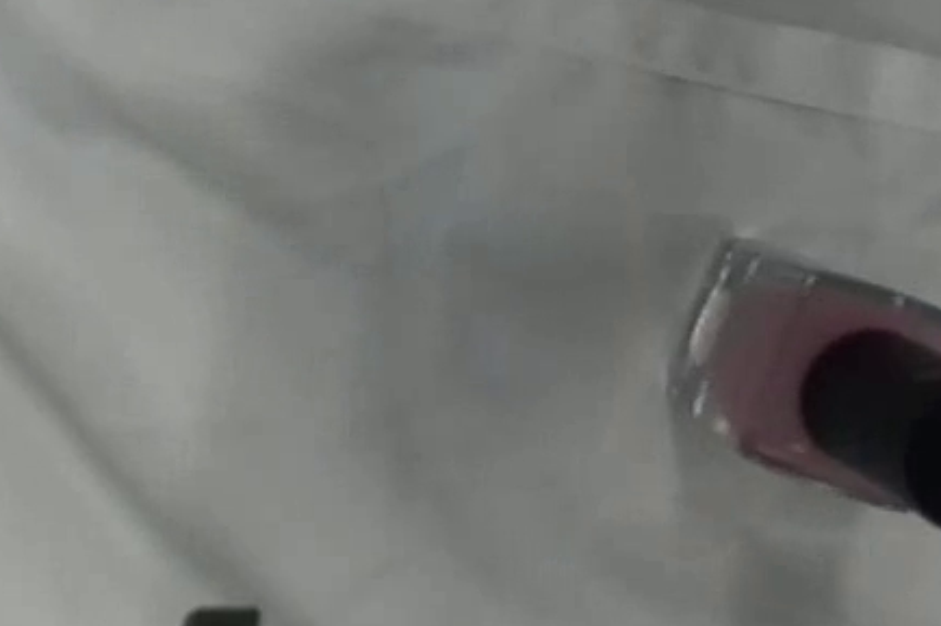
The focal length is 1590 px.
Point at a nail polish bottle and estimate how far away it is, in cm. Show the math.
Position in the image: (831, 377)
Opposite edges: (836, 493), (909, 298)
Apparent span = √((909 - 836)² + (493 - 298)²) = 208 px
Physical span ≈ 2.7 cm
Distance = focal length · physical span / apparent span = 1590 · 2.7 / 208 = 20.6 cm
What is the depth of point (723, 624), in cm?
26.1
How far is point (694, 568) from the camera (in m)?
0.26
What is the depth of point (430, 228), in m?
0.24
